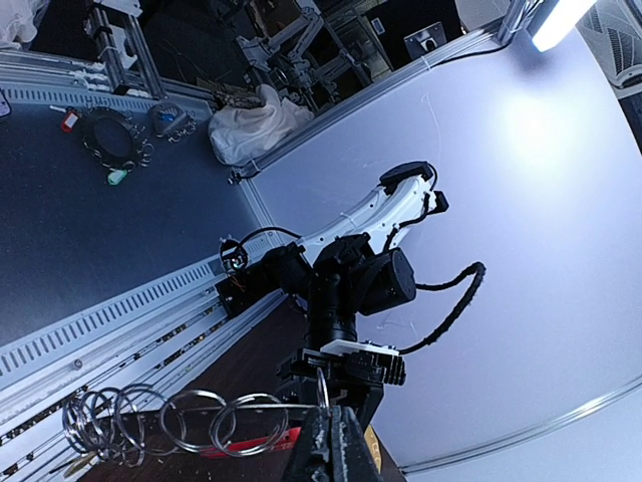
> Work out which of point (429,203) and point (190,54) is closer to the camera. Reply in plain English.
Point (429,203) and point (190,54) differ in depth, and the closer of them is point (429,203).
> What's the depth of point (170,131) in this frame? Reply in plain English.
Seen from the camera, point (170,131) lies at a depth of 646 mm.
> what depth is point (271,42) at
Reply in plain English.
Point (271,42) is at a depth of 1182 mm.
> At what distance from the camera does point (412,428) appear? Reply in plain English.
The camera sees point (412,428) at a depth of 875 mm.
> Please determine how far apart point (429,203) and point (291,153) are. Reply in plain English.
Point (429,203) and point (291,153) are 407 mm apart.
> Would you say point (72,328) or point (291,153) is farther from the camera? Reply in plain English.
Of point (72,328) and point (291,153), the more distant from the viewpoint is point (291,153).
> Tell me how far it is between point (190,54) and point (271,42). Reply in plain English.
Point (190,54) and point (271,42) sit about 1718 mm from each other.
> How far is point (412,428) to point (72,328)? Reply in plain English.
A straight line from point (412,428) to point (72,328) would be 907 mm long.
